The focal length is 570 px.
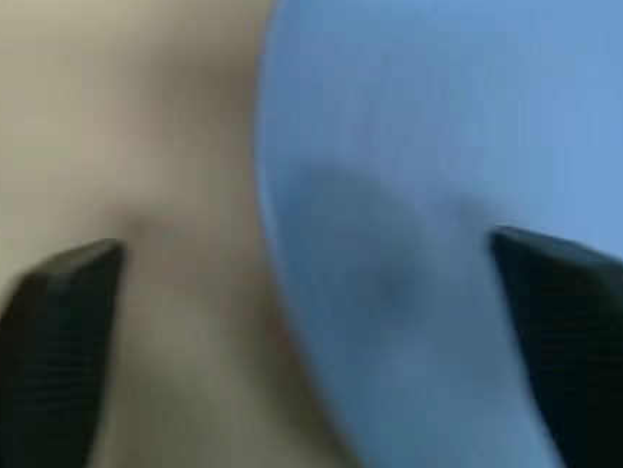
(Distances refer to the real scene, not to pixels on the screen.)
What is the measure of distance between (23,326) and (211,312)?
4.5 cm

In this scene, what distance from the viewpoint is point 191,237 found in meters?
0.111

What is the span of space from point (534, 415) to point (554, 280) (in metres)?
0.025

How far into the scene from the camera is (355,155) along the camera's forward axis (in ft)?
0.375

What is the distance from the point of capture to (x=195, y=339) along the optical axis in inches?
4.09

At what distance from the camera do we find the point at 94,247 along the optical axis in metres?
0.090

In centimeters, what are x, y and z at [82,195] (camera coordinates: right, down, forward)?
(-4.7, -0.8, 11.2)

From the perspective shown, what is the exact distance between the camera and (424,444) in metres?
0.097

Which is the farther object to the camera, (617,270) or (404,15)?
(404,15)

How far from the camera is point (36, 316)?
0.217 feet

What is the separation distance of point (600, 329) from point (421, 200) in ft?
0.149

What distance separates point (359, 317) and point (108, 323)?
0.157 ft

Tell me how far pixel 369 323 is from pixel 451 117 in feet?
0.155

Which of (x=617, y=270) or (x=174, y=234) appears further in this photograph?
(x=174, y=234)

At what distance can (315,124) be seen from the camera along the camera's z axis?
120 mm

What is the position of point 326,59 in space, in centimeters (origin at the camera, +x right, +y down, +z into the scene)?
(0.3, -3.9, 12.5)

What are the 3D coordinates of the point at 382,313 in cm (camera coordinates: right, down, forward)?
(1.3, 1.5, 11.1)

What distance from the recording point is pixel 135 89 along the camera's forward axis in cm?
12.3

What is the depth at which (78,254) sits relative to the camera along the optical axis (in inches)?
3.41
